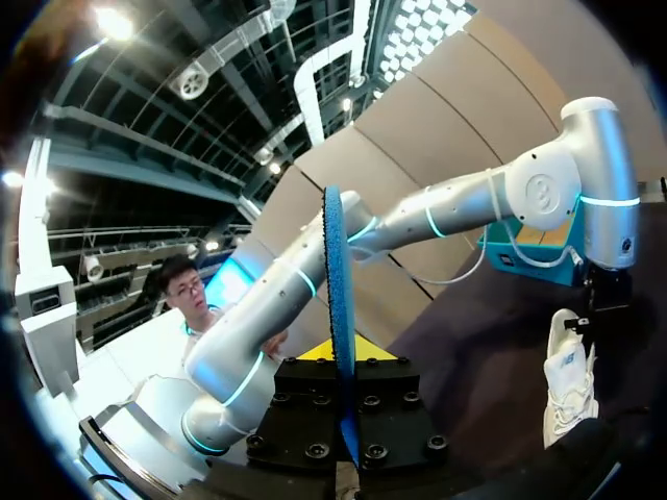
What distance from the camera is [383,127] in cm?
170.0

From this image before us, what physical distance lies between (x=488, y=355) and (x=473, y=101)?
2035 mm

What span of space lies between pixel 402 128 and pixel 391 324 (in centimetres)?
172.8

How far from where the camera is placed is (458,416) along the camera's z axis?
38.6cm

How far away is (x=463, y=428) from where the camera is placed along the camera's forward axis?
34.2 cm

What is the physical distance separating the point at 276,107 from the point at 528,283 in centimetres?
690.5

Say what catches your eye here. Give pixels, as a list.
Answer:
- insole [336,271]
- shoe [569,391]

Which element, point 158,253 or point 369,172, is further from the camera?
point 158,253

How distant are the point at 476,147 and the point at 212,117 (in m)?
5.731

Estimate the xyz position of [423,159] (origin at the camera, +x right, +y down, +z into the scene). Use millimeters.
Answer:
(671, -858, 1739)

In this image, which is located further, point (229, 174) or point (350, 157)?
point (229, 174)

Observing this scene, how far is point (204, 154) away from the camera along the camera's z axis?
476.6 centimetres

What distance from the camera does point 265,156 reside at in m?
6.180

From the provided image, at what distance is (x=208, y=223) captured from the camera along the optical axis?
6.753 meters

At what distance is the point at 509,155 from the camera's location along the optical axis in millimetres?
1484

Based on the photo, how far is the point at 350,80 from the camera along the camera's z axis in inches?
200.59

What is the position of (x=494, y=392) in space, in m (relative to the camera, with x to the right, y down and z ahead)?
(0.347, 0.323, 0.359)
